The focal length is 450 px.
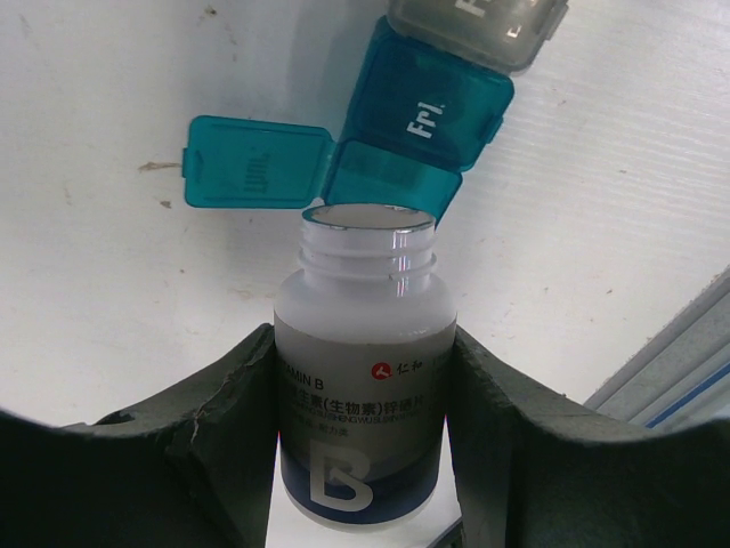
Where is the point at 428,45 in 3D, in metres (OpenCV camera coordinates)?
(0.015, -0.057, 0.108)

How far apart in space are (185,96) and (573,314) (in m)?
0.186

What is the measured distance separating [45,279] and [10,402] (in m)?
0.133

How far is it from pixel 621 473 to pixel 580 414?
3.0 centimetres

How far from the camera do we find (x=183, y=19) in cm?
12.4

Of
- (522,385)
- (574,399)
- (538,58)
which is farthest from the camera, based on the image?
(574,399)

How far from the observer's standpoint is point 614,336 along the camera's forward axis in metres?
0.222

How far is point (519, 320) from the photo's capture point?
0.213 meters

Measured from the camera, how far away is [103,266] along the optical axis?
0.630ft

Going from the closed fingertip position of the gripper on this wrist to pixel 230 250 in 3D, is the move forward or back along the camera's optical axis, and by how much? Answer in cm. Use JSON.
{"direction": "forward", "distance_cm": 3.5}

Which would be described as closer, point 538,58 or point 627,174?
point 538,58

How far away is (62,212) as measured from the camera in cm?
17.2

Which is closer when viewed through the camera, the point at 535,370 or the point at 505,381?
the point at 505,381

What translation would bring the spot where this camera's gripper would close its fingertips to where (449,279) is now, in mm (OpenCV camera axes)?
(37, -18, 46)

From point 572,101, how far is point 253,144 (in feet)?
0.324

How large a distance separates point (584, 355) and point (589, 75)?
150 millimetres

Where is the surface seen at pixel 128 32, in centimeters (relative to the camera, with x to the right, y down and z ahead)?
(-6.8, -7.0, 12.7)

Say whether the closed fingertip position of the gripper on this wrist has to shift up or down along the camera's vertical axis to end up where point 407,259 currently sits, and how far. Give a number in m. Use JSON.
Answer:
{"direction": "up", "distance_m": 0.022}

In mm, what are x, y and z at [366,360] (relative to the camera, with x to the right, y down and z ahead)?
(0, 19, 104)

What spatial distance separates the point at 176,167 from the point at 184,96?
1.08 inches

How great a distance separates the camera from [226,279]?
0.645 feet

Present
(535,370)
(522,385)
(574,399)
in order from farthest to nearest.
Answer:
1. (574,399)
2. (535,370)
3. (522,385)

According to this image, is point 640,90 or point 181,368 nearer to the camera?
point 640,90

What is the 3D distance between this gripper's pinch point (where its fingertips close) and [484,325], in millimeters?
88

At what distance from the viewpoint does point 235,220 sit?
0.571 ft

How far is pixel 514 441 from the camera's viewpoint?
0.237ft

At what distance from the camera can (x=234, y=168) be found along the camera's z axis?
4.76 inches
